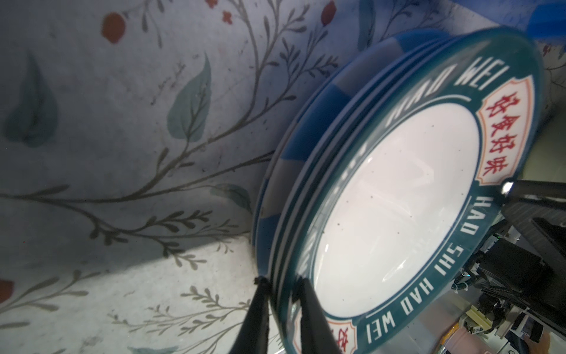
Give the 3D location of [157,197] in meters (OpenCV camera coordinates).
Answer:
(-0.055, 0.008, 0.087)

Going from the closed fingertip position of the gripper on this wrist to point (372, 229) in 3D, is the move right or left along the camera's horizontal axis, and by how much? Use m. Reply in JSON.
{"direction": "right", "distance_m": 0.057}

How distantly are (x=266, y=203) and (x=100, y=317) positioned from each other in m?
0.10

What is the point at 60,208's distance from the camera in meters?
0.07

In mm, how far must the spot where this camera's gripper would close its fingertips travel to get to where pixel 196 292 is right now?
56

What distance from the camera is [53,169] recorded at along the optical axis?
0.225 feet

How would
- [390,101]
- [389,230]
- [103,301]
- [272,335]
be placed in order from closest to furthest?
[390,101]
[103,301]
[389,230]
[272,335]

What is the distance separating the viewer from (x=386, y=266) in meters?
0.15

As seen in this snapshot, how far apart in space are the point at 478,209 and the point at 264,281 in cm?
18.5

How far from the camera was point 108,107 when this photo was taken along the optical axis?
6.9cm

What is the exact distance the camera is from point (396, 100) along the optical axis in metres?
0.07

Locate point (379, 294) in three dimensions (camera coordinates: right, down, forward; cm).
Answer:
(7.7, 8.8, 15.9)

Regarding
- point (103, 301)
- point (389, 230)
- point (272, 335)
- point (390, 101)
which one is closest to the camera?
point (390, 101)

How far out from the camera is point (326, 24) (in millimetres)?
92

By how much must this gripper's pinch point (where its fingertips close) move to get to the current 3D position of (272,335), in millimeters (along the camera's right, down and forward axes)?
(-9, 76, 76)

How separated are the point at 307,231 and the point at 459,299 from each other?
64.6 centimetres

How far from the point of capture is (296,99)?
0.10m

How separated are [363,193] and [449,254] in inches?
5.20

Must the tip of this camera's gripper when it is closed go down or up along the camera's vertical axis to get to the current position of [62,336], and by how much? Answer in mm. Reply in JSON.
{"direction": "down", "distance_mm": 18}

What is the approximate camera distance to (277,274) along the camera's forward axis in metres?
0.08

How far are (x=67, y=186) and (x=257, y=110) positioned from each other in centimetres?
7.7

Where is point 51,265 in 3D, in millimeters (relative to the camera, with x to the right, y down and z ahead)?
(-93, 33, 79)

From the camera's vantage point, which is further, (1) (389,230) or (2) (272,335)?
(2) (272,335)

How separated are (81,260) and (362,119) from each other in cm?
12.3

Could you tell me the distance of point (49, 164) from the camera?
68mm

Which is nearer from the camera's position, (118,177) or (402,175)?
(118,177)
